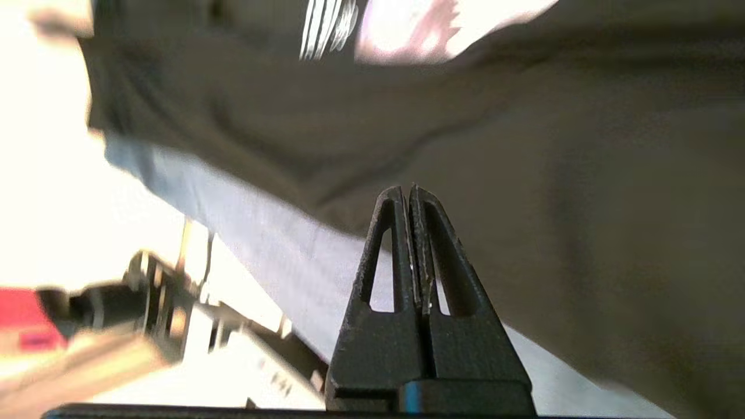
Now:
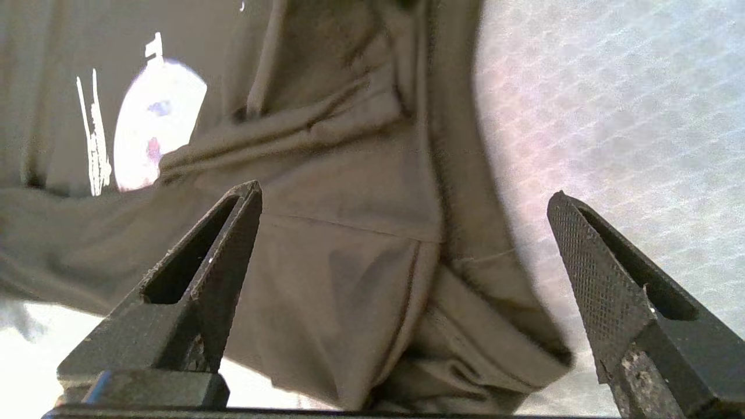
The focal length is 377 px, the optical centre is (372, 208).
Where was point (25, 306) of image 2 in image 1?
[159, 157]
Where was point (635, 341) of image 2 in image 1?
on the gripper
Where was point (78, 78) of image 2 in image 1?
out of view
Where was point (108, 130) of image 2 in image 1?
out of view
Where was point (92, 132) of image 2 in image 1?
out of view
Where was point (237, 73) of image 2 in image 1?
out of view
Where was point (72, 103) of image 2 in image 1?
out of view
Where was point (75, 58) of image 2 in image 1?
out of view
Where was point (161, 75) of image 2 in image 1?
out of view
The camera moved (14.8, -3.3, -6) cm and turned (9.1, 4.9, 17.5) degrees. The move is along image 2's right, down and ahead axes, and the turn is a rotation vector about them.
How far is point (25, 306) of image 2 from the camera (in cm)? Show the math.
In image 1: (159, 157)
Lens distortion: small
Without the rotation = (159, 157) rotated by (-9.1, -4.9, -17.5) degrees = (117, 291)
Parallax in x = 117 - 25 = 92 px
Pixels from centre = 117 - 372 = -255 px
Depth = (focal length * move right - pixels from centre * move ahead) / parallax = (377 * 14.8 - (-255) * (-6)) / 92 = (5579.6 - 1530) / 92 = 4049.6 / 92 = 44.0 cm
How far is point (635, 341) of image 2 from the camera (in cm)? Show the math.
In image 1: it moves with the camera, so can't triangulate
Depth ~ 7.6 cm
